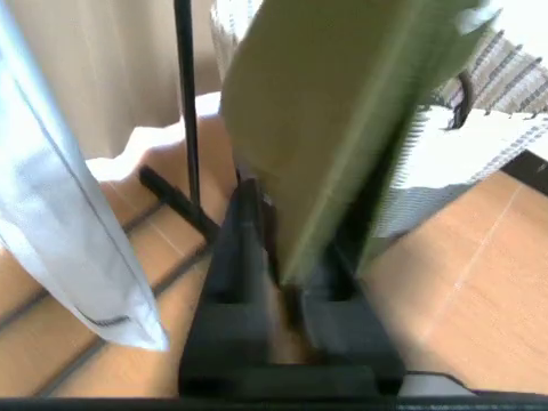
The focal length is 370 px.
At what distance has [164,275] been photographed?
0.77 m

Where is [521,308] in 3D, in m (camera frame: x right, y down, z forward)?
(0.532, 0.224, 0.848)

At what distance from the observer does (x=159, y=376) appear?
2.124 ft

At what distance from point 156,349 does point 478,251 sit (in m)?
0.76

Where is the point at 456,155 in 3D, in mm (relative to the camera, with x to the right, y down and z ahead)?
(227, -62, 488)

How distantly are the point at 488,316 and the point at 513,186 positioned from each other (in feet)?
1.38

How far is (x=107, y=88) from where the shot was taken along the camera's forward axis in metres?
0.67

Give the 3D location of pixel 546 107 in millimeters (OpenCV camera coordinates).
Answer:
(380, -137, 554)

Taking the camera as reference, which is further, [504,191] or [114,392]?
[504,191]

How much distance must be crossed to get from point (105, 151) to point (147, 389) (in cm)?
47.9

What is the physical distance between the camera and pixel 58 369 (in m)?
0.61

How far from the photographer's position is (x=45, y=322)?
646 millimetres

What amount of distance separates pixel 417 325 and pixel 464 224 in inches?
12.32

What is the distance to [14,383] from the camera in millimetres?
586

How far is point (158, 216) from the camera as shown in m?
0.85

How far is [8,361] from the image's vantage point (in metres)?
0.60

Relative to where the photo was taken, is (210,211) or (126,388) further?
(210,211)

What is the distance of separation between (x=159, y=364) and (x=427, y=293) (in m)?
0.58

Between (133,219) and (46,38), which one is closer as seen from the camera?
(46,38)

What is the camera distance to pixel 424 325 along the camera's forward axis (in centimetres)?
79.2

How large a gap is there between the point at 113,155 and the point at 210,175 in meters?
0.25
